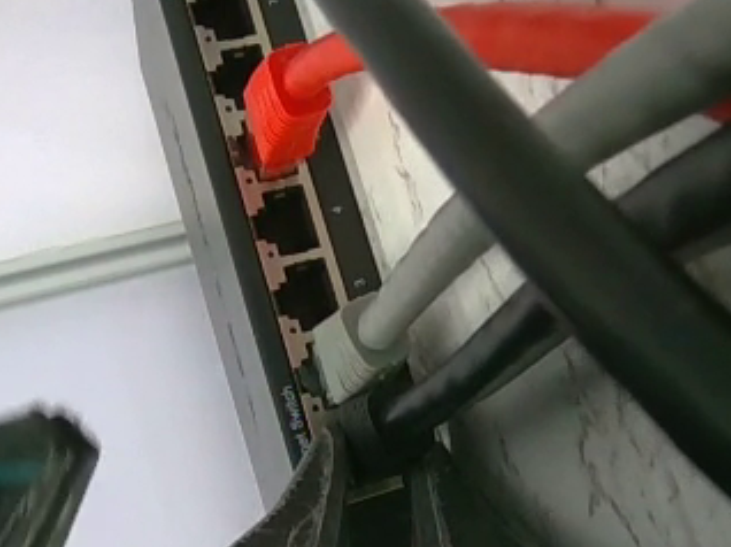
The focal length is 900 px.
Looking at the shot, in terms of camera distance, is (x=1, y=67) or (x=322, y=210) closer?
(x=322, y=210)

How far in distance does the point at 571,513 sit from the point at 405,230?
0.058m

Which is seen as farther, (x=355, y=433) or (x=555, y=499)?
(x=355, y=433)

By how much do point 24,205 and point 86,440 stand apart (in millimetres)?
432

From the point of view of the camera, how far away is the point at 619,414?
0.094 meters

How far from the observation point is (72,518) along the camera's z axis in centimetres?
17.6

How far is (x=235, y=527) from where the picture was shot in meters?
0.680

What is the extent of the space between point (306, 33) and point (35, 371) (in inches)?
21.95

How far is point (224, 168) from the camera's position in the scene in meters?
0.180

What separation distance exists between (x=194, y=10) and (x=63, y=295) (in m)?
0.530

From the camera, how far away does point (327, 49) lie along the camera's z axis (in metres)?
0.127

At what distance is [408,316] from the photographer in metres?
0.120

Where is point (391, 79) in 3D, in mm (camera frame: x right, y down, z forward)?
(2, -13, 63)

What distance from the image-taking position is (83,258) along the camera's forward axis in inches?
25.96

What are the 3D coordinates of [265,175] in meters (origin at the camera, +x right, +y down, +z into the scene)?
(-0.019, -0.018, 0.175)

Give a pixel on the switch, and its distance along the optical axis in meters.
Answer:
[189,122], 0.192 meters

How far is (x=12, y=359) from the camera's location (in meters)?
0.675

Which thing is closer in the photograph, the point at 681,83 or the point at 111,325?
the point at 681,83
